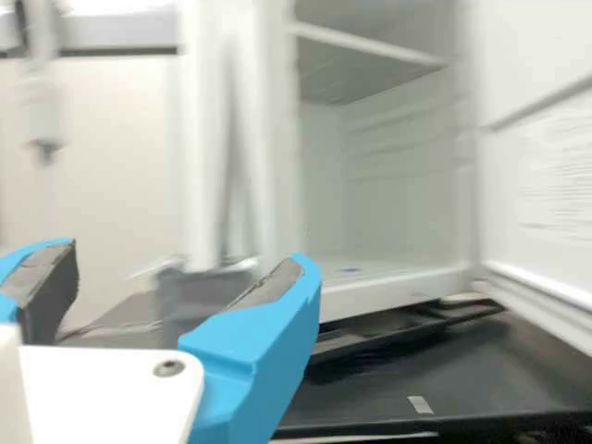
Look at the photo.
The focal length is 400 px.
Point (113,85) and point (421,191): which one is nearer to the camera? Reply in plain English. Point (113,85) and point (421,191) differ in depth, and the closer of them is point (421,191).
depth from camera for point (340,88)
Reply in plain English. In this image, the depth of point (340,88) is roughly 636 millimetres.
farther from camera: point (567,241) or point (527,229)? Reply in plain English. Of point (567,241) and point (527,229), the one sitting further away is point (527,229).
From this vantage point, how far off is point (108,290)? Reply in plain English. As far as I can tell, point (108,290) is 1148 millimetres from the camera.
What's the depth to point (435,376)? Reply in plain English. Looking through the camera, point (435,376) is about 377 millimetres away.
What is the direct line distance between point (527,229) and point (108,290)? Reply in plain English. distance from point (527,229) to point (108,290) is roughly 1071 millimetres
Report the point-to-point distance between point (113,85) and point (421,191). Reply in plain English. The vector from point (113,85) to point (421,191) has a length of 927 millimetres.
